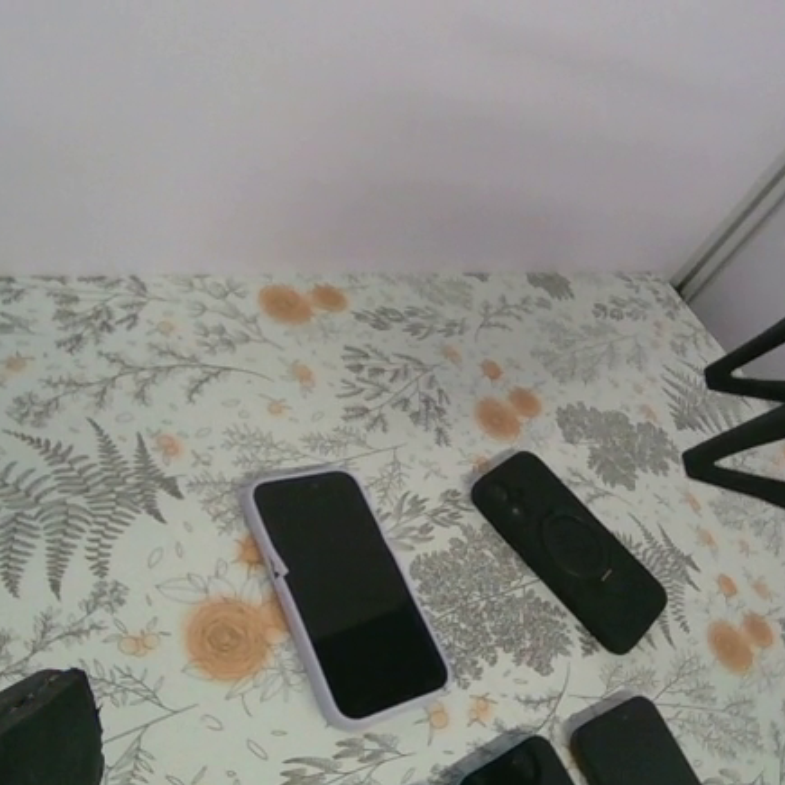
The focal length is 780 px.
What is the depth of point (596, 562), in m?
0.543
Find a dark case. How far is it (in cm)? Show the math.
Pixel: (578, 558)
Opposite edges: (494, 467), (646, 631)
Span in the image = √((646 - 494)² + (631 - 467)²) = 224 px
Actual span ≈ 15.2 cm
Distance = focal length · actual span / span in the image = 780 · 15.2 / 224 = 52.9 cm
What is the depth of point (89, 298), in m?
0.492
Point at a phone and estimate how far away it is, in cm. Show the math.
Pixel: (370, 648)
Opposite edges: (300, 473), (393, 710)
Span in the image = √((393 - 300)² + (710 - 473)²) = 255 px
Actual span ≈ 14.8 cm
Distance = focal length · actual span / span in the image = 780 · 14.8 / 255 = 45.3 cm
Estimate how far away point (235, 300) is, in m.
0.555
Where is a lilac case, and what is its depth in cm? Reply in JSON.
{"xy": [332, 713], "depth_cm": 39.0}
